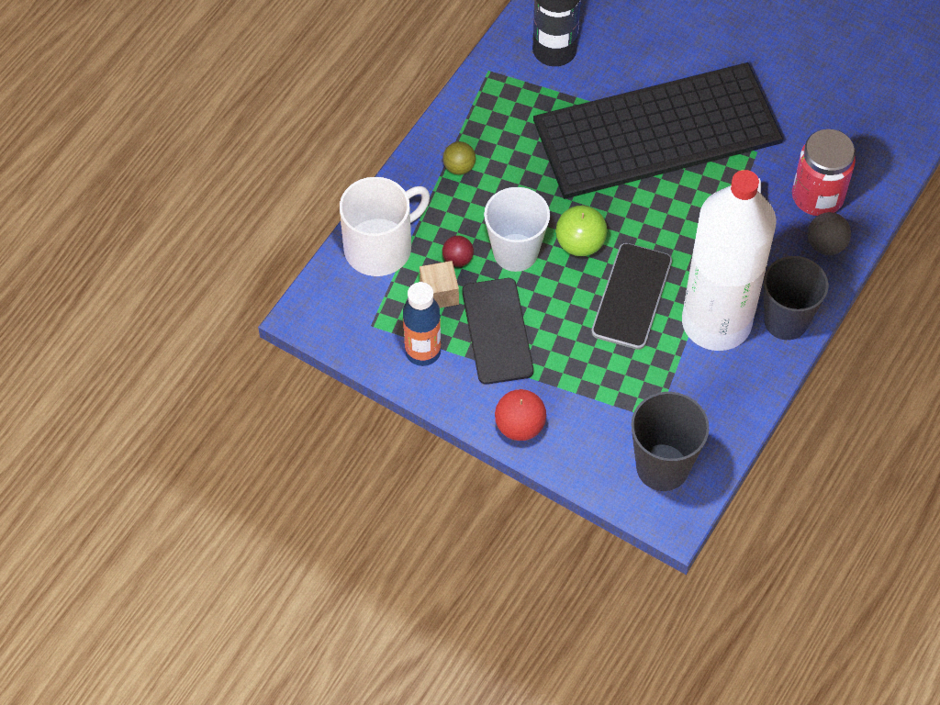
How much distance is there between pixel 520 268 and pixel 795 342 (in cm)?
35.5

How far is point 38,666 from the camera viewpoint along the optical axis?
319.6 centimetres

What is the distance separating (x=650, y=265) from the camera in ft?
8.594

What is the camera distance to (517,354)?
8.391 feet

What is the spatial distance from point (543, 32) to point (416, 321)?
0.488 metres

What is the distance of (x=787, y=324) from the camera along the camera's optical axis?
8.307 ft

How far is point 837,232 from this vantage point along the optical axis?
2.594m

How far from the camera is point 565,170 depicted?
2680mm

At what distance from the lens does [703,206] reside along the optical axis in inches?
94.16

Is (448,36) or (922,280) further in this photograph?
(448,36)

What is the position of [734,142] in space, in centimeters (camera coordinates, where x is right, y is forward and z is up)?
(34.5, 270.3, 27.3)

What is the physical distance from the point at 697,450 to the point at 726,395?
178 millimetres

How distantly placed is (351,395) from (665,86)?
3.025ft

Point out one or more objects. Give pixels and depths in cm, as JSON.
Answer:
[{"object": "ball", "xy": [458, 251], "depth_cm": 259.7}]

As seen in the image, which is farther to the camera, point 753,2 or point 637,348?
point 753,2

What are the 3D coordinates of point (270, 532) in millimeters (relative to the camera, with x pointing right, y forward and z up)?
(-318, 3305, -287)

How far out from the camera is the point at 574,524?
10.864 feet

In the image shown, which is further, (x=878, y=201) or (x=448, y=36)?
(x=448, y=36)
